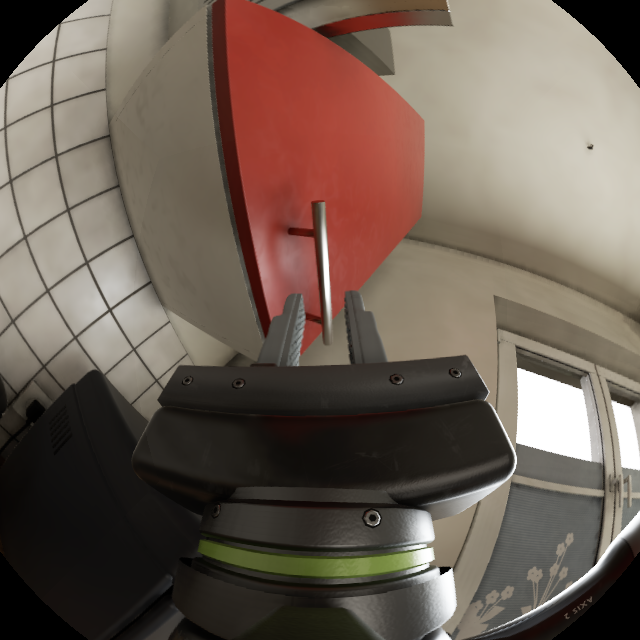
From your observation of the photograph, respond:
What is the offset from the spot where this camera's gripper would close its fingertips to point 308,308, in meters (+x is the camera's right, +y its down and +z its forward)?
(-0.017, -0.003, 0.123)

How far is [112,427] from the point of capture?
18.5 cm

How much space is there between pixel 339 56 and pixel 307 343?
15.31 inches

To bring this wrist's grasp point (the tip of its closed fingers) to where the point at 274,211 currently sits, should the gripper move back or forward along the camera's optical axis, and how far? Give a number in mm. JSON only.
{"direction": "forward", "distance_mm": 25}

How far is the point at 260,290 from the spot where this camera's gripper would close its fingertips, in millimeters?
76

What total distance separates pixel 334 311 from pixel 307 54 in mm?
340

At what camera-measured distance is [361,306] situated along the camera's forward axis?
138 mm

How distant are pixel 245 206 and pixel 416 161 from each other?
681 mm

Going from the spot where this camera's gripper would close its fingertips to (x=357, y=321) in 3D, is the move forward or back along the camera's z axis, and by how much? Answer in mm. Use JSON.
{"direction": "back", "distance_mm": 41}

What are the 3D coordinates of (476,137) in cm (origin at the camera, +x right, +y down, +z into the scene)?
(81.9, -95.5, 79.0)

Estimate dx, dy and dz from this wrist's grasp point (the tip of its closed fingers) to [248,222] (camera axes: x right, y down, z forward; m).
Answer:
(-0.059, -0.066, 0.006)

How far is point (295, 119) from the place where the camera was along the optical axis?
0.164 metres

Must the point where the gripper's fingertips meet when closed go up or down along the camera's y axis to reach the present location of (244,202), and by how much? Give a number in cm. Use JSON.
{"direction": "up", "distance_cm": 7.9}

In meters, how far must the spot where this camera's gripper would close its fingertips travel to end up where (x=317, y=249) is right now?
0.065

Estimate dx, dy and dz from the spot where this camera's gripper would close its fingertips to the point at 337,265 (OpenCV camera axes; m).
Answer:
(0.021, -0.064, 0.156)

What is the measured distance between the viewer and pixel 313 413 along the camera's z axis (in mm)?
63

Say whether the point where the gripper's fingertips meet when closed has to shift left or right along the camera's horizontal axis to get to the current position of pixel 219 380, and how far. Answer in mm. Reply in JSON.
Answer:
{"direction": "left", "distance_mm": 37}

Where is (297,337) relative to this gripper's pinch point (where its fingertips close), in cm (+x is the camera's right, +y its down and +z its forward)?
(-1.5, 2.0, -3.3)

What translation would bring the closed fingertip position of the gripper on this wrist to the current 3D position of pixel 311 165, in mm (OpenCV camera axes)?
(-12, -146, 43)

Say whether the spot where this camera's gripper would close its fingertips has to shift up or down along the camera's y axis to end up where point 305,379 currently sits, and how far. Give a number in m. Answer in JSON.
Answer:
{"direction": "down", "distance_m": 0.029}
